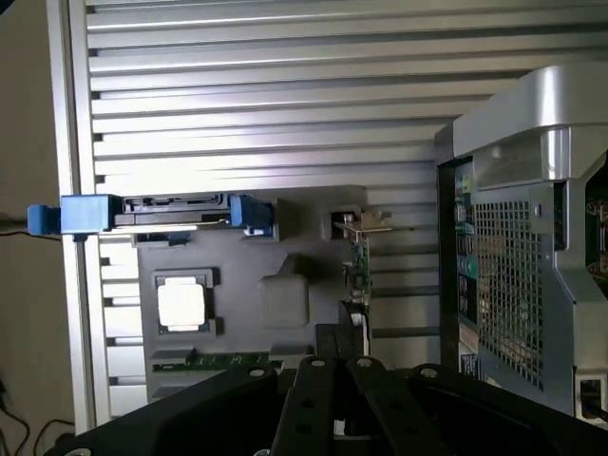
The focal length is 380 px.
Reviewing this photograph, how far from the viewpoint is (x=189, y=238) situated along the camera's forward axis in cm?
35.1

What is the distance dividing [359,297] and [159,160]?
0.227m

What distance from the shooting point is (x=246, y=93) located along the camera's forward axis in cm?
35.0

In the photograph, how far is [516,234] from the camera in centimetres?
23.5

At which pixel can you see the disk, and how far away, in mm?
[162,214], 201 mm

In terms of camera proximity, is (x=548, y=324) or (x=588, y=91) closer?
(x=588, y=91)

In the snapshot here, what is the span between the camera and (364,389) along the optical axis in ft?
0.304

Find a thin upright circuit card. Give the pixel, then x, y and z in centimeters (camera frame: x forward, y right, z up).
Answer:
(358, 271), at (28.9, 4.2, -3.0)

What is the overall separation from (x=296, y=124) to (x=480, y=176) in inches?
6.56

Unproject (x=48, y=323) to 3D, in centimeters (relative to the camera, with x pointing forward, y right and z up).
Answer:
(126.9, -87.5, -31.4)

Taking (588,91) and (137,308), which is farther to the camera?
(137,308)

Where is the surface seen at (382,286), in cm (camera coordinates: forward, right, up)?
(35.6, 7.5, -5.2)

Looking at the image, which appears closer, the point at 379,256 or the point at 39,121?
the point at 379,256

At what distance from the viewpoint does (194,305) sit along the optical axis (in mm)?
340

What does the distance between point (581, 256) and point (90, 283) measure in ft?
1.295

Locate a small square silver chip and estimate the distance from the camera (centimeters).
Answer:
[181,306], 34.0 centimeters

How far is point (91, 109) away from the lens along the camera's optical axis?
0.359m

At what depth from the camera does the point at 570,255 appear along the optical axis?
0.198 metres

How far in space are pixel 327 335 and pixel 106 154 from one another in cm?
31.6

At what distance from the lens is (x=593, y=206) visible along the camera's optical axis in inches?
12.97

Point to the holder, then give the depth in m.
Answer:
(286, 299), 0.211 m
